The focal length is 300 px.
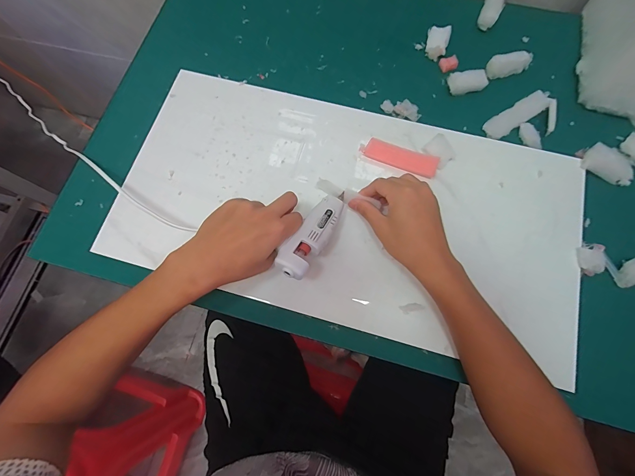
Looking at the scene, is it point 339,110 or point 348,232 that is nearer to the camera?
point 348,232

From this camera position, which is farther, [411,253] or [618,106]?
[618,106]

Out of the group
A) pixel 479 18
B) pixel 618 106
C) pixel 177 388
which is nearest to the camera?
pixel 618 106

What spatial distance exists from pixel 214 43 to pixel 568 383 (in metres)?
0.672

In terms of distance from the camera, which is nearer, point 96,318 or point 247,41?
point 96,318

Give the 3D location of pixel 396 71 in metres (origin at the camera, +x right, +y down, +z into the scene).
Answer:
(0.123, -0.260, 0.471)

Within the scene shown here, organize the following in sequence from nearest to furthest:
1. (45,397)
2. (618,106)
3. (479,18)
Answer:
(45,397) < (618,106) < (479,18)

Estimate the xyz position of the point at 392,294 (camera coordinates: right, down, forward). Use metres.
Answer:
(0.092, 0.070, 0.368)

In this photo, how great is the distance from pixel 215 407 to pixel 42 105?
157.2 cm

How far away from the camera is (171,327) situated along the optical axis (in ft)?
3.597

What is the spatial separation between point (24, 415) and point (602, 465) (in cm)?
148.4

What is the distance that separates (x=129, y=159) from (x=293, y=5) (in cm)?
37.3

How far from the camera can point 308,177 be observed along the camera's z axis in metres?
0.413

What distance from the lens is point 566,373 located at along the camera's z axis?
0.336 metres

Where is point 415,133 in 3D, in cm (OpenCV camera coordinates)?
(14.0, -14.8, 43.0)

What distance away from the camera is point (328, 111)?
448 millimetres

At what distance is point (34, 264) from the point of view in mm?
1186

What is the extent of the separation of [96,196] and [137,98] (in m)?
0.160

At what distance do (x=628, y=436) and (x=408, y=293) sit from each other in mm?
1214

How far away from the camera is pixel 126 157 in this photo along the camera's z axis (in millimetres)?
431

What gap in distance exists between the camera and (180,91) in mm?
459

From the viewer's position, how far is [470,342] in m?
0.307

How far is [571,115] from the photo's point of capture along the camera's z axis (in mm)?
441
